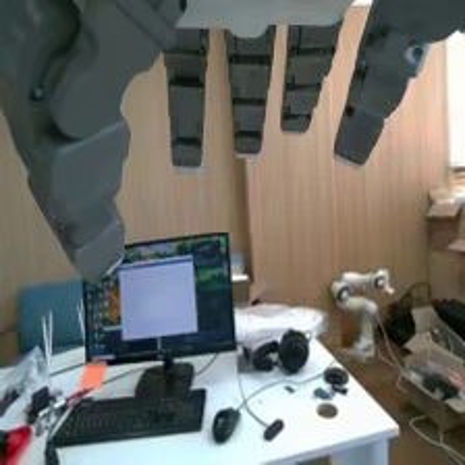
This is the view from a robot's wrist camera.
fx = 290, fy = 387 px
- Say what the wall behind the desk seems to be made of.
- It seems to be made of light brown wood or wood-look panels.
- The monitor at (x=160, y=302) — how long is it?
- Around 0.535 m.
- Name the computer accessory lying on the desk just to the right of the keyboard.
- A black mouse.
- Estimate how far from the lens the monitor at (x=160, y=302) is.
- Around 1.024 m.
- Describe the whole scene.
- A grey robotic hand with several fingers reaches down from the top of the view over a white desk holding a lit monitor, a black keyboard, a mouse, headphones and assorted small items. A white robot arm stands to the right of the desk, near open cardboard boxes. A wood-toned wall fills the background, and a blue chair back shows behind the desk on the left.
